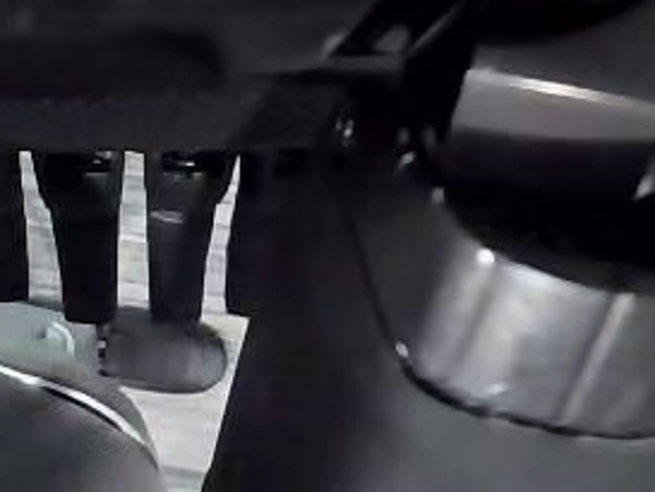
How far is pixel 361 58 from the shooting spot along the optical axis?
0.203 feet

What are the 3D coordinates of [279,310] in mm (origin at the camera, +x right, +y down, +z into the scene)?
(-5, 6, 69)

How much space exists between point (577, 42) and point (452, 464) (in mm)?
31

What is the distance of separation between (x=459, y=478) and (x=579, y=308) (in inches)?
0.63

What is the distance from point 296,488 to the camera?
6.4cm

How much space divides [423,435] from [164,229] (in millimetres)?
96

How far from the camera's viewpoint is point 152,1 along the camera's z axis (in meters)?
0.055

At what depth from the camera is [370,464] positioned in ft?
0.191

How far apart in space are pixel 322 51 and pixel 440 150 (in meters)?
0.013

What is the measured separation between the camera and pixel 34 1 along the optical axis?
53mm

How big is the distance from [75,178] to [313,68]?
9.2 cm

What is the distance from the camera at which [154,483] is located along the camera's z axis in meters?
0.117

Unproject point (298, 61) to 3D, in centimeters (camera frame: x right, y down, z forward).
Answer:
(-0.3, -1.5, 6.3)

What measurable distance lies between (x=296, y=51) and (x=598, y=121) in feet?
0.075

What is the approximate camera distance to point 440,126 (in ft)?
0.187

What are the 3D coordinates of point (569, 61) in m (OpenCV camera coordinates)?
(0.016, -0.012, 0.057)

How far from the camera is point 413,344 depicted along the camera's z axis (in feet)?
0.180

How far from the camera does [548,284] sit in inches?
2.05
